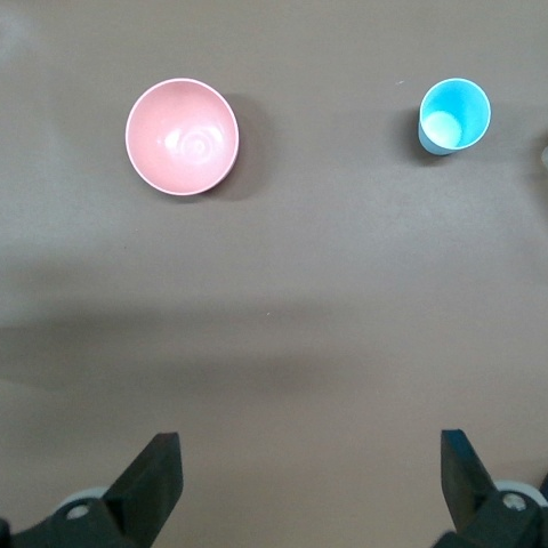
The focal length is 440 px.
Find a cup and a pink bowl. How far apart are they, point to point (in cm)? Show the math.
Cup: pixel (454, 120), depth ≈ 55.0 cm
Pink bowl: pixel (183, 139), depth ≈ 55.7 cm
Offset across the image ≈ 34.3 cm
Depth offset = 55.7 - 55.0 = 0.7 cm
Distance = √(offset across the image² + depth offset²) = √(34.3² + 0.7²) = 34.3 cm
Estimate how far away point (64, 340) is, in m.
0.588
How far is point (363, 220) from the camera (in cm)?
56.8
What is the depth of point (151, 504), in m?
0.125
